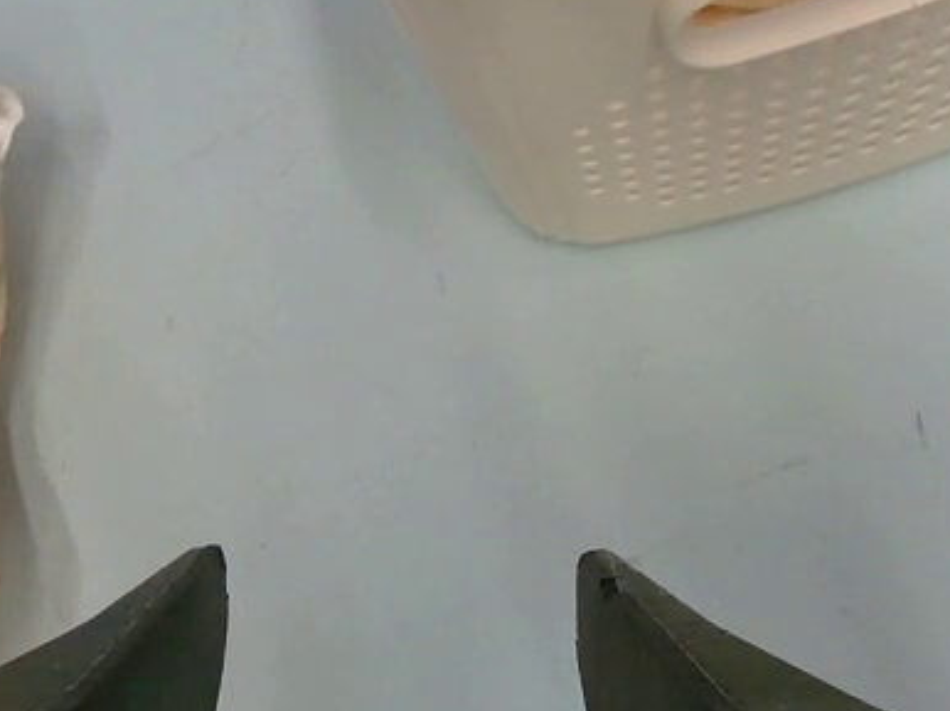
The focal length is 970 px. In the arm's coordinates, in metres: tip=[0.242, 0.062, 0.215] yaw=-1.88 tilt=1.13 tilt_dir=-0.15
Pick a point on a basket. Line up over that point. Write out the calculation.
Basket: pixel (626, 114)
Going straight down, the gripper lands at: (599, 630)
Gap right in the image ≈ 0.031 m
Gap up in the image ≈ 0.130 m
Image right, in the arm's axes = (cos(yaw), sin(yaw)) = (cos(-1.88), sin(-1.88)) = (-0.304, -0.953)
Image up, in the arm's axes = (-sin(yaw), cos(yaw)) = (0.953, -0.304)
Move = gap right × image right + gap up × image up = 0.031 × (-0.304, -0.953) + 0.130 × (0.953, -0.304) = (0.114, -0.069) m
New position = tip + move = (0.242, 0.062) + (0.114, -0.069) = (0.356, -0.007) m
Distance to move = √(0.114² + (-0.069)²) = 0.133 m
Lined up before the move (within 0.02 m)? 0.133 ≥ 0.02, so no
